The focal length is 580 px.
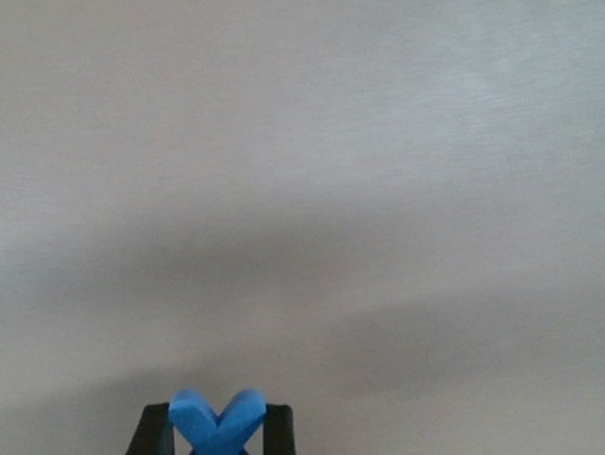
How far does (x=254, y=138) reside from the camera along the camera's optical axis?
8.29 inches

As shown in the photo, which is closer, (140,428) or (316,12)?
(140,428)

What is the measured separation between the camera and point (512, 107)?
206 mm

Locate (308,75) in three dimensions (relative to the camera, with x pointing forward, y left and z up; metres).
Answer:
(0.208, -0.002, 0.054)

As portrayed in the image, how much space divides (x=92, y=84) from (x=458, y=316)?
0.159 m

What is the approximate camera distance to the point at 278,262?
214mm

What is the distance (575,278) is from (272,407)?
120mm

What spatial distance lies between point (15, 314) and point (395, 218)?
0.151 meters

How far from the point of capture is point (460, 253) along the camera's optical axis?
0.691 feet

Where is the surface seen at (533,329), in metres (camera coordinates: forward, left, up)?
(0.212, -0.081, -0.036)

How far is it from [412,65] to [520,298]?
0.090 m

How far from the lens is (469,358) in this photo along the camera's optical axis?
213 millimetres

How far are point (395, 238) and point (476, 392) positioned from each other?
0.063m

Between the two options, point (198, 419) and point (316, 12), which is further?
point (316, 12)

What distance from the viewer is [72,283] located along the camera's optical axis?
219 mm

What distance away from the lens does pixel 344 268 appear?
0.213m

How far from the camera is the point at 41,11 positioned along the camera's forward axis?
0.211 meters

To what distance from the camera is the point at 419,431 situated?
0.217m

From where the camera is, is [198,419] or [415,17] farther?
[415,17]

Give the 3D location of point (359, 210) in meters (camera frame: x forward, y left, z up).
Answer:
(0.211, -0.020, 0.006)

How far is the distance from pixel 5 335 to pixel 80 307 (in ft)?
0.113
